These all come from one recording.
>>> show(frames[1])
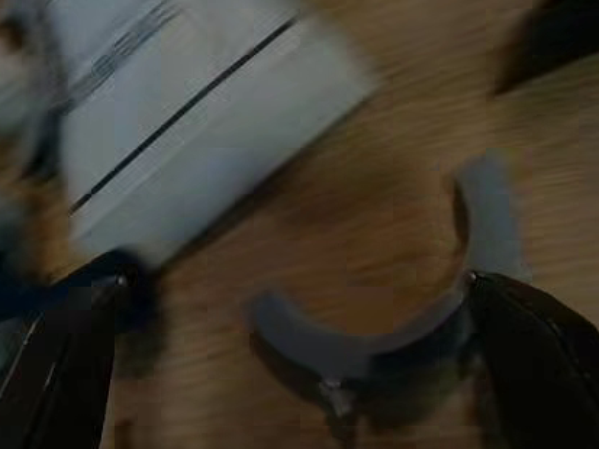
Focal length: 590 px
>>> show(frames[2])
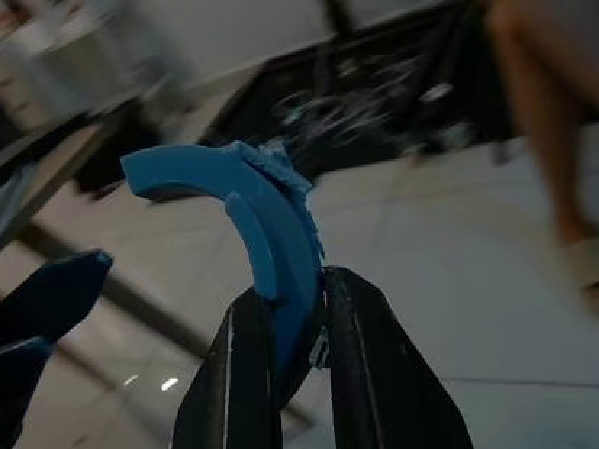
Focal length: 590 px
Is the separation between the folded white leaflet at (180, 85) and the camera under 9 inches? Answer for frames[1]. Yes.
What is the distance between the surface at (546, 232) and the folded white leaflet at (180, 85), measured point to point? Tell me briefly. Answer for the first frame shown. My estimate is 3.6 inches.
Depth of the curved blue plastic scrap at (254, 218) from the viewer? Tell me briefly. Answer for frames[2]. Maybe 4.2 inches.
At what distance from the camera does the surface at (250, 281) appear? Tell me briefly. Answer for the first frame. Approximately 5.7 inches.
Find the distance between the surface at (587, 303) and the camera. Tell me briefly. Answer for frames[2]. I'd say 40.2 inches.
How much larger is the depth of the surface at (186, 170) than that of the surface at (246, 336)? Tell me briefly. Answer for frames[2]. 1.6 inches.
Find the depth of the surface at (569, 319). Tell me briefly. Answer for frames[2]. 40.7 inches, roughly.
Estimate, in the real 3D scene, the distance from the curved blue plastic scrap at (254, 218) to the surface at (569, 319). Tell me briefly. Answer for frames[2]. It comes to 41.2 inches.
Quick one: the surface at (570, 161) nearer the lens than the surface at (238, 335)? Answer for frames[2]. No.
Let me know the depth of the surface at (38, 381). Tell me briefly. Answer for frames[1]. Roughly 2.8 inches.
